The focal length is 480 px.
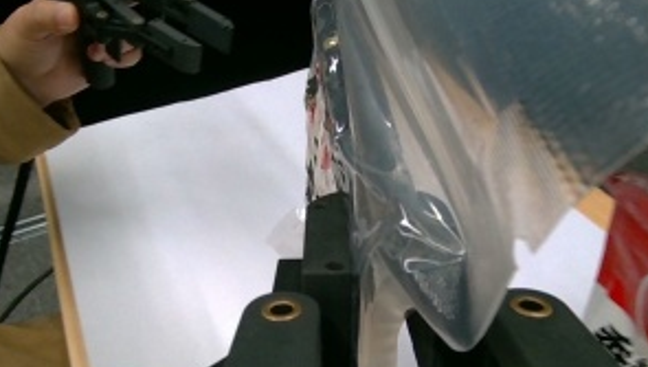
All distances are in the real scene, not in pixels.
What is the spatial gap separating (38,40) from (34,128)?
82 millimetres

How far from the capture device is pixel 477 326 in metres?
0.070

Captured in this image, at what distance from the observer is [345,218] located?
9.4 centimetres

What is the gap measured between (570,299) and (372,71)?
1.401 feet

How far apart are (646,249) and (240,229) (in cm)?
36.5

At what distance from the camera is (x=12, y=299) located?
1.224 m

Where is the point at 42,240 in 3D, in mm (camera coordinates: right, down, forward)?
(-799, 163, 1368)

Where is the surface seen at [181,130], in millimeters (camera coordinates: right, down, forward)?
(-187, -69, 635)

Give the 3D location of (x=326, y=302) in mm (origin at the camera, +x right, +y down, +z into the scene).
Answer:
(0, 19, 78)

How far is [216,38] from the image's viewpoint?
1.233 ft

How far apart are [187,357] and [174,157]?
0.899 feet

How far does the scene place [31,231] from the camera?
1.390 metres

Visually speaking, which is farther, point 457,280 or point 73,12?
point 73,12

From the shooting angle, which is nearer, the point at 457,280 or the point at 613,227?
the point at 457,280

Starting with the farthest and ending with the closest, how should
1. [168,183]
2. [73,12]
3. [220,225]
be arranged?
[168,183]
[220,225]
[73,12]

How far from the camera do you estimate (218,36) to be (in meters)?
0.374

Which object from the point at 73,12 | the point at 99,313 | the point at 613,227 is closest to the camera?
the point at 613,227

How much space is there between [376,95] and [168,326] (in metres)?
0.387

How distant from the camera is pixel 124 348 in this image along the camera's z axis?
405mm

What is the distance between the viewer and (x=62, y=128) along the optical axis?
16.88 inches

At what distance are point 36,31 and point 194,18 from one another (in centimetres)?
11.4

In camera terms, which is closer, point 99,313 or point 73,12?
point 73,12

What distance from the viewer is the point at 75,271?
0.467 metres
